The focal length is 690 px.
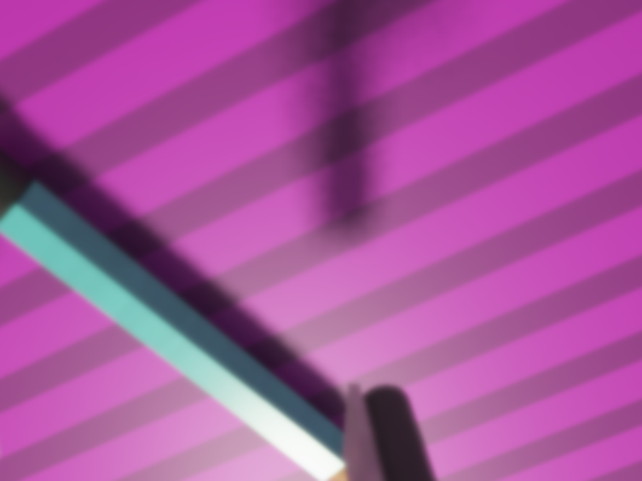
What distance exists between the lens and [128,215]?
9.7cm

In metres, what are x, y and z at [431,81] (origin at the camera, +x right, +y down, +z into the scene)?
(0.015, -0.021, 0.093)

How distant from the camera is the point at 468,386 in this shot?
11.8cm

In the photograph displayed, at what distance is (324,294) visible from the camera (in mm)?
107

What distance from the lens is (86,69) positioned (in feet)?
0.285

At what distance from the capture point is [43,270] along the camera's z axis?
0.099m

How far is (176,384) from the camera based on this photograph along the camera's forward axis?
0.364ft

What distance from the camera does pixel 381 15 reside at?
89mm

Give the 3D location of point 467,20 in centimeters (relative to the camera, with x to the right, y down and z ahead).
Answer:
(1.9, -2.8, 9.0)

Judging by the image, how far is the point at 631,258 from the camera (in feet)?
0.360
